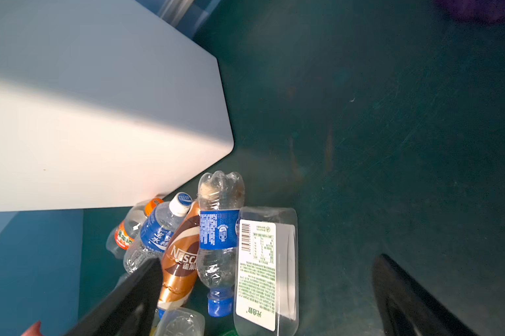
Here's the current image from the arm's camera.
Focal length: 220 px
From the camera's point of view, which way should the gripper move to reach the blue-capped bottle at (220, 188), left or right?
=> Left
Which direction, left or right, in the camera's frame, would you tell someone to slide the gripper so it sits level with the white cap at (180, 203) side to side?
=> Left
Which direction, right or left, would the blue-capped bottle at (220, 188) travel in this view if relocated farther from the gripper on the same side?
=> Left
